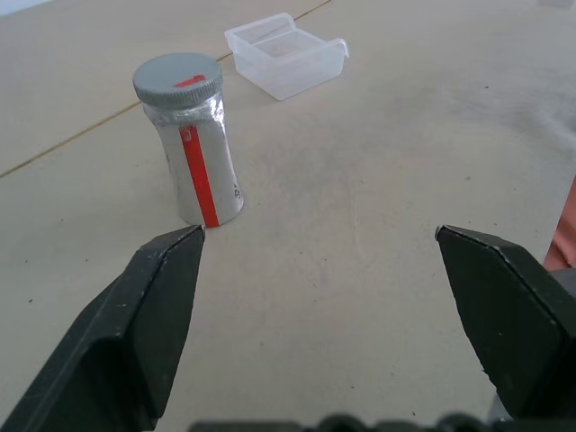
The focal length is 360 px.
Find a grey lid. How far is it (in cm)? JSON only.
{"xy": [176, 81], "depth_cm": 19.3}
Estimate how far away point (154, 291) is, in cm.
6.7
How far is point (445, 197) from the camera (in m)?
0.268
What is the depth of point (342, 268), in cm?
22.7
